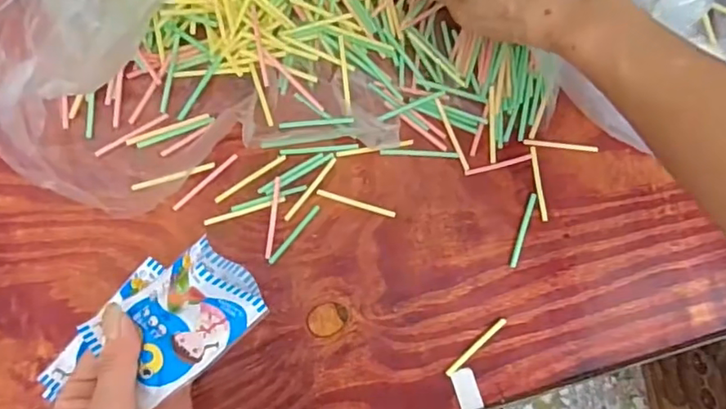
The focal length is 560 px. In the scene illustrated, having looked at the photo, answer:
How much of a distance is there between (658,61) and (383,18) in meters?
0.211

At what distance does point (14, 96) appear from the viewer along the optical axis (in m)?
0.305

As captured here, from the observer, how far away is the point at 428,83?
454 mm

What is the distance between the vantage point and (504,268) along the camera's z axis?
440mm

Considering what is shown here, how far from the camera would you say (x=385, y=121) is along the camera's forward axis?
17.39 inches

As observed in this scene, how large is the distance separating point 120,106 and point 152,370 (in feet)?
0.683

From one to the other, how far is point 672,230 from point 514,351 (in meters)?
0.168

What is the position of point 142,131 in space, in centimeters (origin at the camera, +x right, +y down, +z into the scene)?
(-16.5, -5.5, 41.5)

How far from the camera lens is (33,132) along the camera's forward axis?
0.378 meters

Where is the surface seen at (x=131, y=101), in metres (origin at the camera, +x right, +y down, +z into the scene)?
(-0.175, -0.077, 0.418)

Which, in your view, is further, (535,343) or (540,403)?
(540,403)

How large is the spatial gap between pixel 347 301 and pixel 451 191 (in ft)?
0.394

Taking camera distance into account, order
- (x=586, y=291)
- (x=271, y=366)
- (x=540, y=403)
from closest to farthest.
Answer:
(x=271, y=366) → (x=586, y=291) → (x=540, y=403)

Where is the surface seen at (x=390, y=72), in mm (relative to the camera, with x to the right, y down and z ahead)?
(22, -106, 453)

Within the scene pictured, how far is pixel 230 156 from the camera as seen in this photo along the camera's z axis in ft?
1.384

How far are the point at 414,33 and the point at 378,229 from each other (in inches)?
6.43

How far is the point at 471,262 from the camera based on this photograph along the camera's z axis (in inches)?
17.24

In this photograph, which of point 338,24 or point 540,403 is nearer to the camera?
point 338,24

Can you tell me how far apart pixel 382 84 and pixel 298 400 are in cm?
25.0

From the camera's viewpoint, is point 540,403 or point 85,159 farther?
point 540,403

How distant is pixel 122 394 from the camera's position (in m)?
0.293

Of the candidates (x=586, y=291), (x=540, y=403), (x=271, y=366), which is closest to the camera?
(x=271, y=366)

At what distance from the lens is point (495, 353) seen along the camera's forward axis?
42.5 cm
